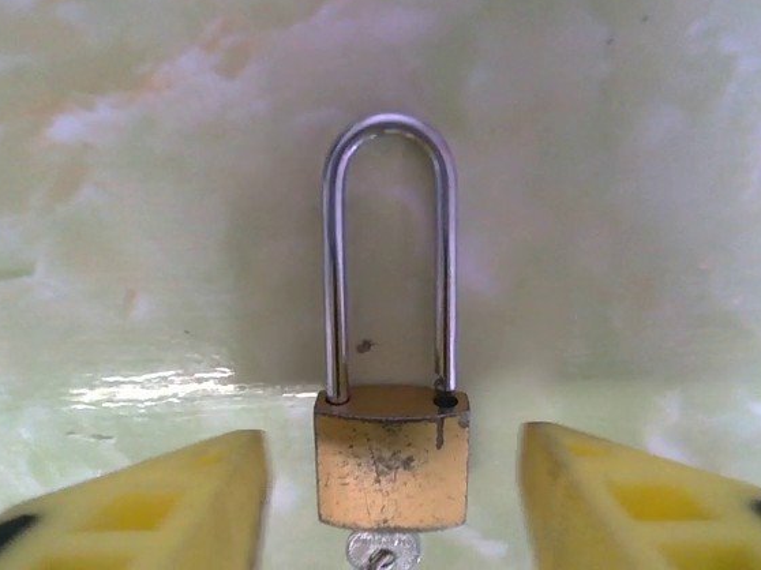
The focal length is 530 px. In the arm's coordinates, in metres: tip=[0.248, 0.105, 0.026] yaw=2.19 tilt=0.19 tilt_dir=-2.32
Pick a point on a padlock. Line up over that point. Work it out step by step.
Padlock: at (390, 443)
Spot straight below the gripper: (394, 437)
Error right in the image ≈ -0.001 m
Error up in the image ≈ -0.001 m
Image right, in the arm's axes = (cos(yaw), sin(yaw)) = (cos(2.19), sin(2.19)) = (-0.580, 0.814)
Image up, in the arm's axes = (-sin(yaw), cos(yaw)) = (-0.814, -0.580)
Move = error right * image right + error up * image up = -0.001 * (-0.580, 0.814) + (-0.001) * (-0.814, -0.580) = (0.001, 0.000) m
Target = tip + move = (0.248, 0.105) + (0.001, 0.000) = (0.249, 0.105) m
Length of the move = sqrt(0.001^2 + 0.000^2) = 0.001 m
Lined up to begin with (within 0.02 m)? 0.001 < 0.02, so yes
